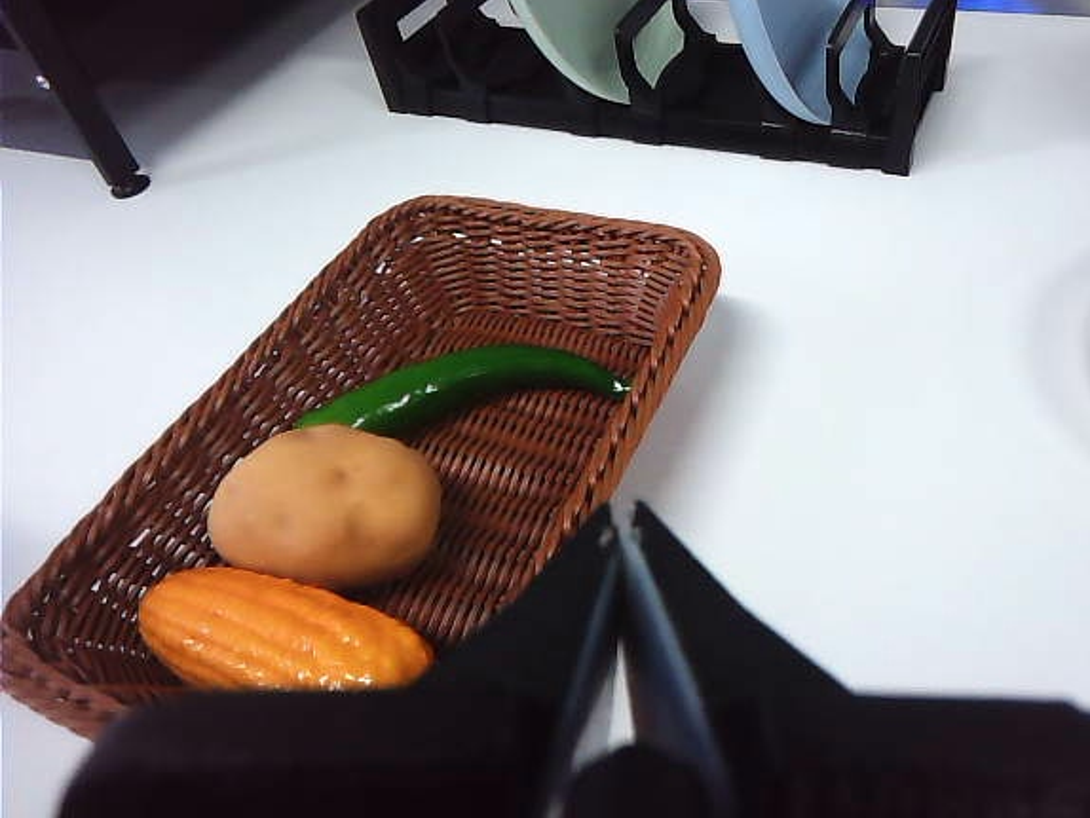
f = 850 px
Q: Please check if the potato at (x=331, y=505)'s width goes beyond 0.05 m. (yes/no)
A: yes
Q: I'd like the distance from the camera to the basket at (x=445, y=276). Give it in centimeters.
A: 48.2 cm
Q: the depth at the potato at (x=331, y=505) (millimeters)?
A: 323 mm
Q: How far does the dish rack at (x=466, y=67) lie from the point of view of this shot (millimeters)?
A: 664 mm
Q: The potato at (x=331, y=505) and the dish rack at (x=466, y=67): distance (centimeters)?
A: 44.2 cm
